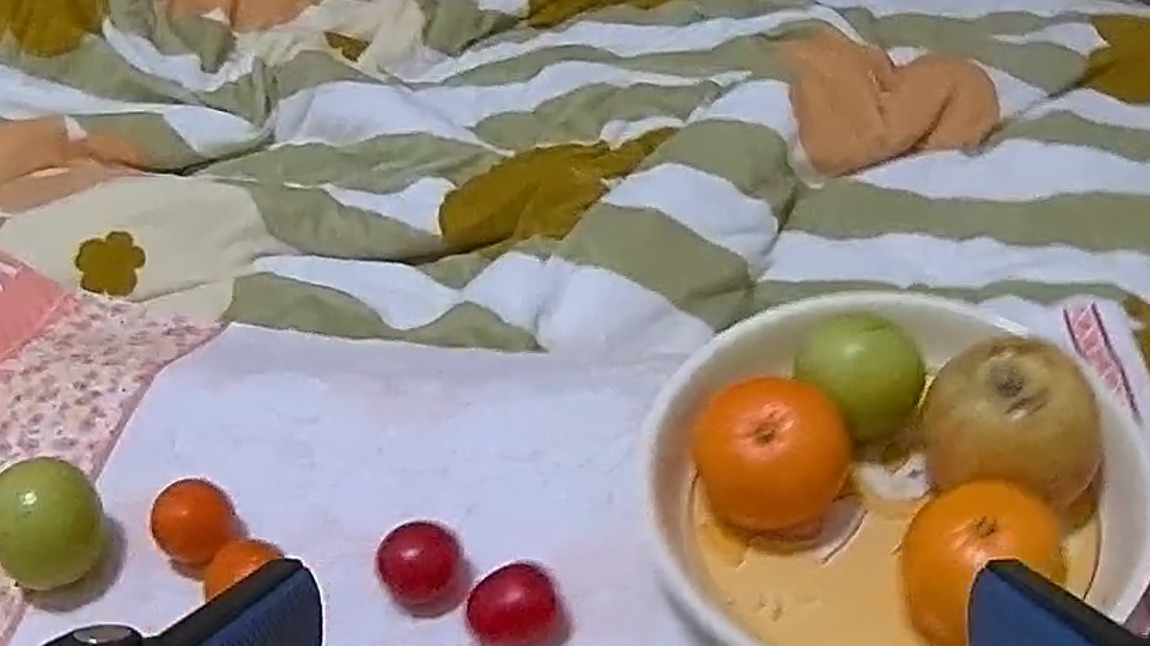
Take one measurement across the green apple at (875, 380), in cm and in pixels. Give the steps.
Physical span ≈ 5.5 cm
Edge pixels: (819, 320), (913, 421)
Span in the image = √((913 - 819)² + (421 - 320)²) = 138 px
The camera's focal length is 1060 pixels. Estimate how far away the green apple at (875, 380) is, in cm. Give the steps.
Depth = focal length · physical span / span in the image = 1060 · 5.5 / 138 = 42.2 cm
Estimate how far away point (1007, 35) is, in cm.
104.4
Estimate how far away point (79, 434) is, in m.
0.458
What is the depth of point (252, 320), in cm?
80.6
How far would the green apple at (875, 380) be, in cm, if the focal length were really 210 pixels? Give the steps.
Depth = focal length · physical span / span in the image = 210 · 5.5 / 138 = 8.4 cm
